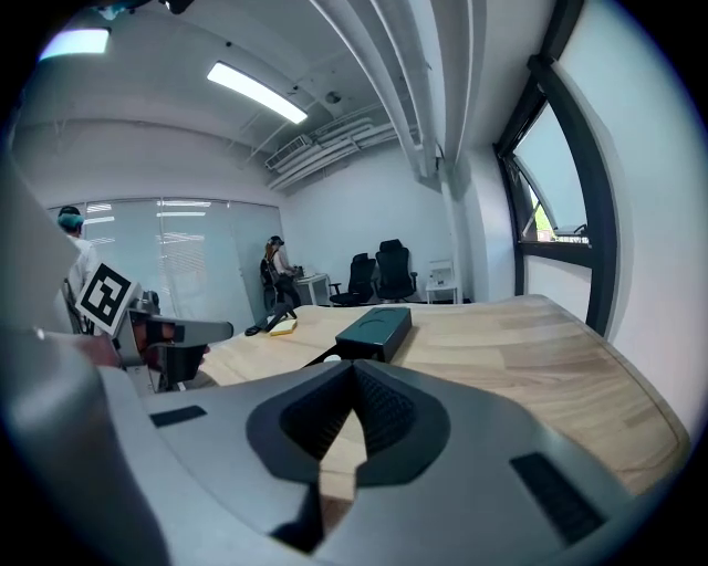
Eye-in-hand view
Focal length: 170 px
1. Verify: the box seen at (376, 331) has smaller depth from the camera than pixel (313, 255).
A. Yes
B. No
A. Yes
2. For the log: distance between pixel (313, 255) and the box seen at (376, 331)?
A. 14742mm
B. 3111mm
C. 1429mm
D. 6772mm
B. 3111mm
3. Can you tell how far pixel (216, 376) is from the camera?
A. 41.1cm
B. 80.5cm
A. 41.1cm
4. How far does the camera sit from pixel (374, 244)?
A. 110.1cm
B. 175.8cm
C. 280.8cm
C. 280.8cm
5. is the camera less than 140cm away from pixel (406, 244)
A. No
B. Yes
A. No
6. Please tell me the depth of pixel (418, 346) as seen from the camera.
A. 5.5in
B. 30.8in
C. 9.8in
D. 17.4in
D. 17.4in
